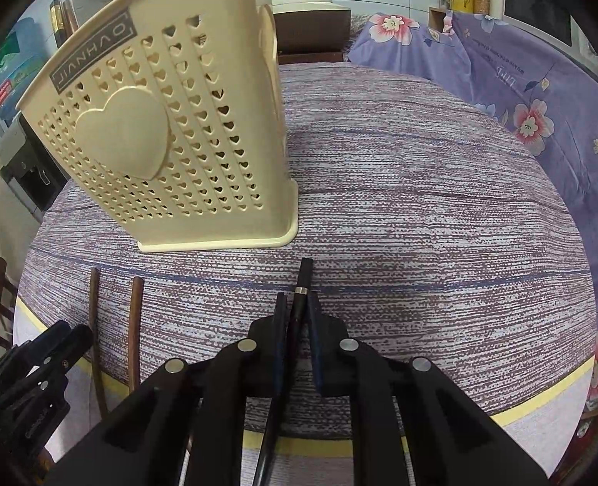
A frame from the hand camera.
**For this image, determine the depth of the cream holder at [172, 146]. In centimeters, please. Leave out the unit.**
8.3

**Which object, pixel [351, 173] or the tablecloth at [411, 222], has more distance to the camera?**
pixel [351, 173]

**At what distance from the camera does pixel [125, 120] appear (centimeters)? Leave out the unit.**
6.6

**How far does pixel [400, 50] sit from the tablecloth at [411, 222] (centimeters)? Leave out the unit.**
55.3

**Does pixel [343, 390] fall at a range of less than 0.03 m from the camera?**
No.

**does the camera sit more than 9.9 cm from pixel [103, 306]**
Yes.

